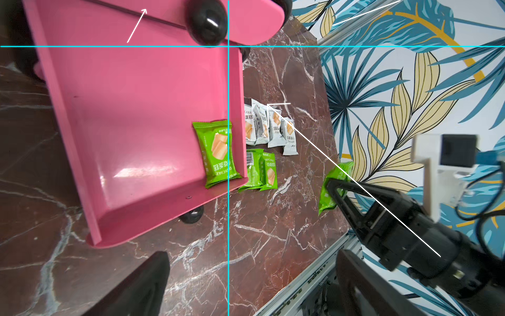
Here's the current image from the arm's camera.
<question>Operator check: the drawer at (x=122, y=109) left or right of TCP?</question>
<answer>left</answer>
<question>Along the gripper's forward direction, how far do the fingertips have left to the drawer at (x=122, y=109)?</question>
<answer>10.1 cm</answer>
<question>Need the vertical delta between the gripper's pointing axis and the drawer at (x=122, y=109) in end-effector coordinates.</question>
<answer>up: 5.2 cm</answer>
